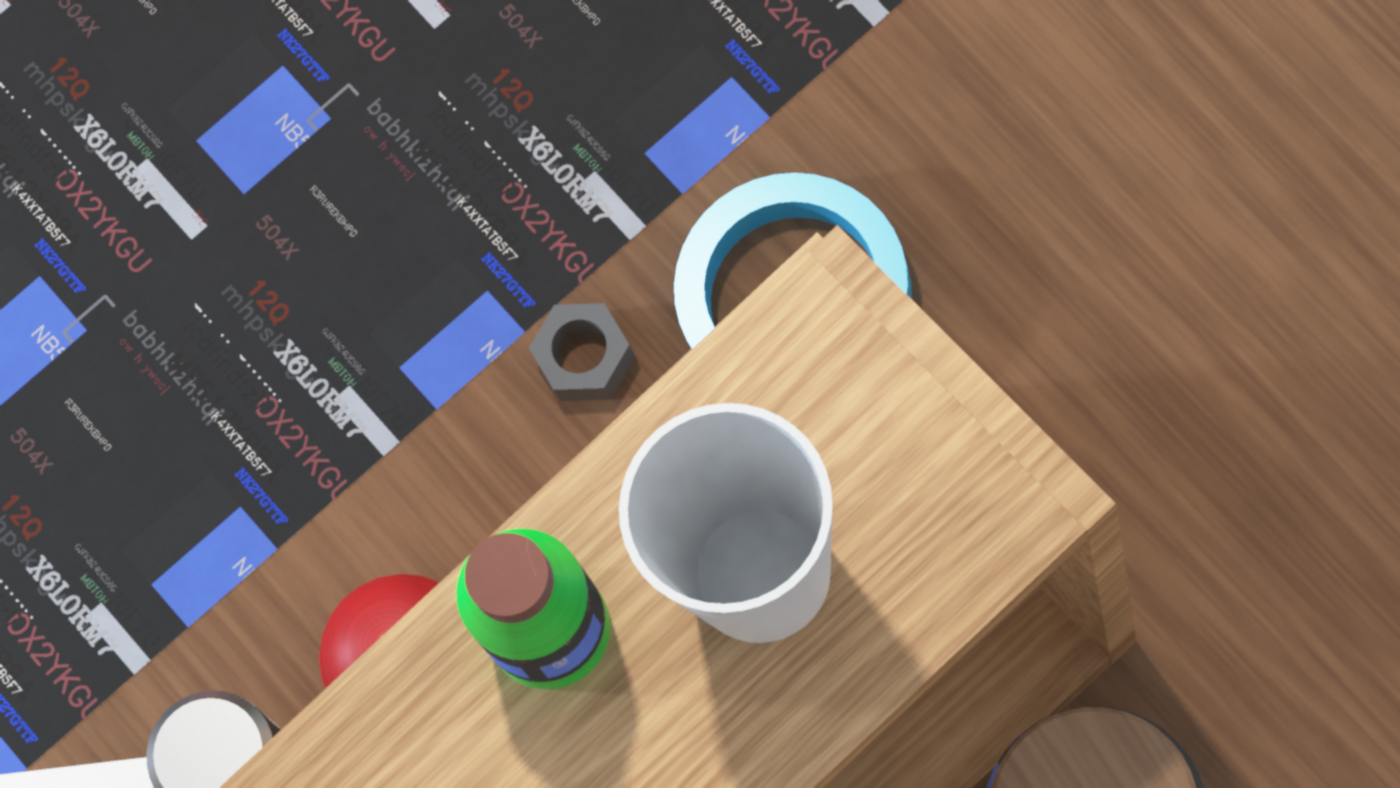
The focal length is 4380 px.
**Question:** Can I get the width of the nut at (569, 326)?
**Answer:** about 0.04 m

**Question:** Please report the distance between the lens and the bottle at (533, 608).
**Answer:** about 1.54 m

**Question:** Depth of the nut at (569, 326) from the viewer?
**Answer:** about 1.92 m

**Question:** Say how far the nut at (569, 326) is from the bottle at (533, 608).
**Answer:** about 0.39 m

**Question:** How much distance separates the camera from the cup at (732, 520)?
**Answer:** about 1.63 m

